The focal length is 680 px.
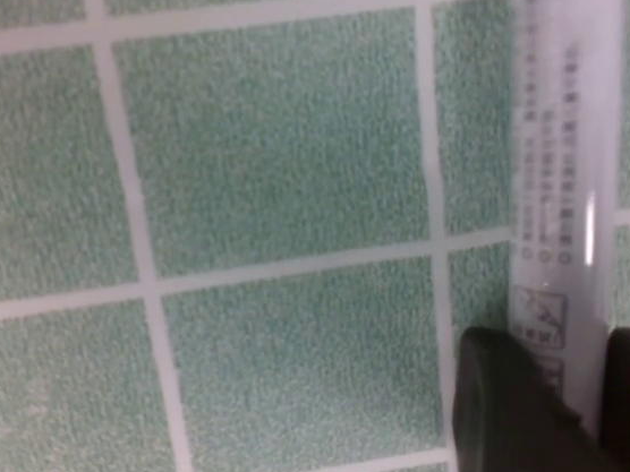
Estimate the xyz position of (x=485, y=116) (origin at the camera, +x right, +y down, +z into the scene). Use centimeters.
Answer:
(2.6, -1.8, 10.5)

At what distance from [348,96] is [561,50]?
3.0 cm

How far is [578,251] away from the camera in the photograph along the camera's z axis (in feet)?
0.336

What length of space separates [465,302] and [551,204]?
21 millimetres

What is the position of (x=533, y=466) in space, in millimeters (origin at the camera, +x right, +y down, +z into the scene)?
(22, 24, 72)

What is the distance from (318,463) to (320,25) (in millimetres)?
69

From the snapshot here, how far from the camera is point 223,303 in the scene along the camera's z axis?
105 mm

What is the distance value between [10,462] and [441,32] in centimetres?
9.2

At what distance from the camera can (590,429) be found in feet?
0.361

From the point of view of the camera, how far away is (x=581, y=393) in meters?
0.105

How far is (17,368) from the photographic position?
0.337 ft

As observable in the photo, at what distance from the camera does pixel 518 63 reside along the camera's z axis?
0.101 m

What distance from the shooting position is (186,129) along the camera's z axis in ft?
0.325

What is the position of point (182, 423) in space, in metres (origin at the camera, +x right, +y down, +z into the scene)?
(-0.021, 0.030, 0.109)

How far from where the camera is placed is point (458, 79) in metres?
0.104

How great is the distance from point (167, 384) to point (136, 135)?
0.039 meters

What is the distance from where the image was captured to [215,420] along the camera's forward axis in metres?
0.109

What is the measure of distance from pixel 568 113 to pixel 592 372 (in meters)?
0.039
